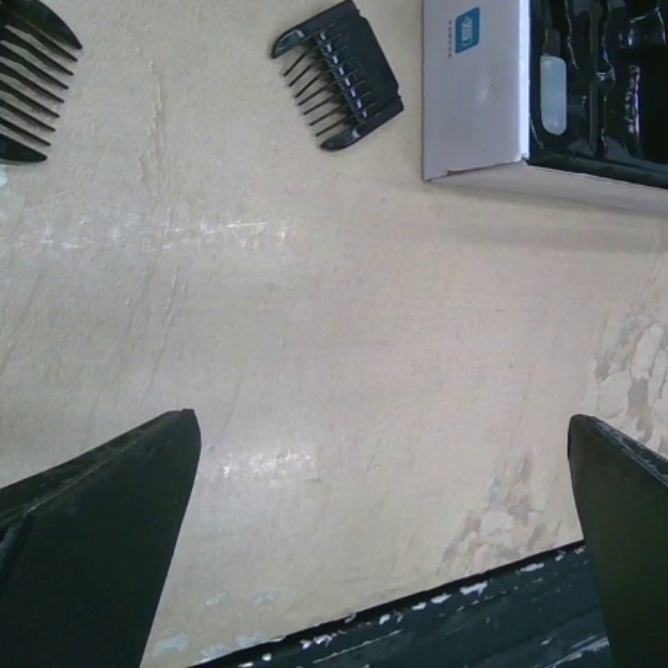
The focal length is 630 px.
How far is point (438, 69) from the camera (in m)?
0.278
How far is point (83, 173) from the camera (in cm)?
20.2
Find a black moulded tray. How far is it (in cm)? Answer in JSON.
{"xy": [611, 24], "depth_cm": 28.9}
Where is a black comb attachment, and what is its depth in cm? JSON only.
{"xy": [342, 79], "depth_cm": 25.0}
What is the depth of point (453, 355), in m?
0.309
